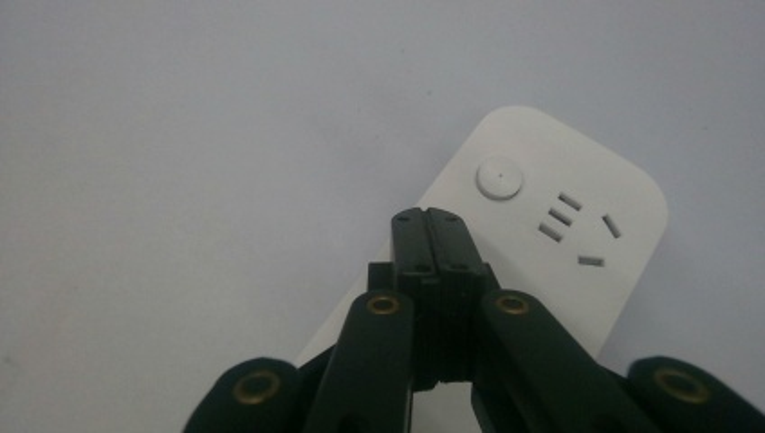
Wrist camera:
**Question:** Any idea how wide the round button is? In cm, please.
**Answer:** 1.4 cm.

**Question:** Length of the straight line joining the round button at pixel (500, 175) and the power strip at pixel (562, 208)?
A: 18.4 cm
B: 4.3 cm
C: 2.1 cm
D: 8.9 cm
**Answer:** C

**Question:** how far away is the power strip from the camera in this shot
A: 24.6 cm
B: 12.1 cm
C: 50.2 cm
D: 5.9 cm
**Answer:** B

